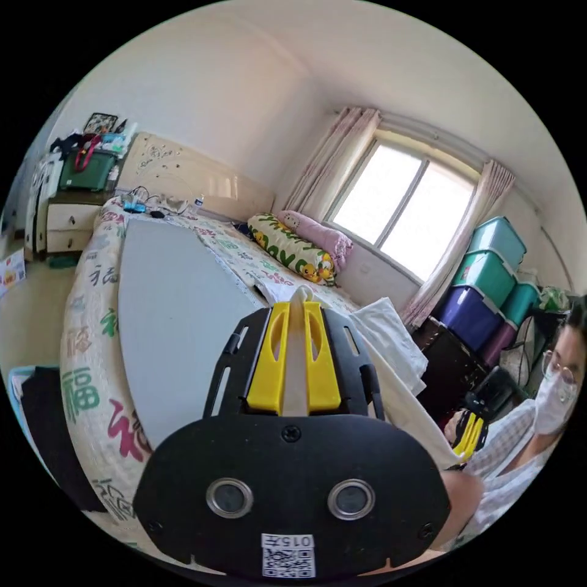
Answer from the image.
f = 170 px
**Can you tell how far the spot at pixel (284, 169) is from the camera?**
The camera is 2.07 metres from the spot at pixel (284, 169).

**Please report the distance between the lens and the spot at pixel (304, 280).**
1.37 metres, roughly.

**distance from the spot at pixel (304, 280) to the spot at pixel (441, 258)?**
~1.47 metres

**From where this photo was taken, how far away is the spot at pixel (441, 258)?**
It's roughly 1.37 metres from the lens.

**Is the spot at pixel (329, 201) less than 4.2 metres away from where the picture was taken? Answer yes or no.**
yes

